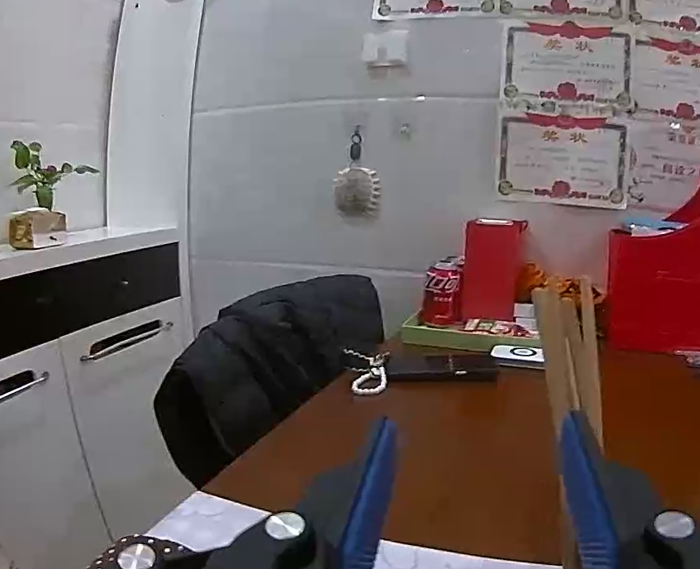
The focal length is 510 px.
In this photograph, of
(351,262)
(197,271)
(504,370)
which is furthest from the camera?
(197,271)

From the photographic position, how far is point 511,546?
33.9 centimetres

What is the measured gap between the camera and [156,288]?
50.92 inches

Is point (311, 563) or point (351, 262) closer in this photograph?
point (311, 563)

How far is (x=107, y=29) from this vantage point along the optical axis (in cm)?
132.4

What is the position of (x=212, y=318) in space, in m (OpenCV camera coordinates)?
(-0.390, 0.092, 1.396)

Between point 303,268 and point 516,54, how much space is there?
2.293 feet

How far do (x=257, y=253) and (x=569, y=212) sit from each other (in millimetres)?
763

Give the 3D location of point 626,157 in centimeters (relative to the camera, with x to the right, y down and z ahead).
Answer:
(55.4, -26.9, 90.7)

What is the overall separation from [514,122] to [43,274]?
105.3 centimetres

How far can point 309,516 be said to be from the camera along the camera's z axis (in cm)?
8.8

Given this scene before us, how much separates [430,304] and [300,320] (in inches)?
11.07

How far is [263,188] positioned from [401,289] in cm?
43.4

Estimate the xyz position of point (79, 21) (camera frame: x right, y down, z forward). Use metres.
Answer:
(-0.858, -0.760, 1.217)

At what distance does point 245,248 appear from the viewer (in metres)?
1.311

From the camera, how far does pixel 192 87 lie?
1.296m

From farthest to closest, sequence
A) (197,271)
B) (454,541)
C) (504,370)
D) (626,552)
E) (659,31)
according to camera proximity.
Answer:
1. (197,271)
2. (659,31)
3. (504,370)
4. (454,541)
5. (626,552)

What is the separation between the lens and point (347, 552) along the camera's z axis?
7.7 centimetres

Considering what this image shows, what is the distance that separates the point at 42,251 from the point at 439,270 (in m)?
0.832

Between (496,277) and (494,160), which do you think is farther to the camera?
(494,160)

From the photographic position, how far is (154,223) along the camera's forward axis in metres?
1.396

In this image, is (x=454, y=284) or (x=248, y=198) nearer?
(x=454, y=284)

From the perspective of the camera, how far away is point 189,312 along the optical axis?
4.653ft
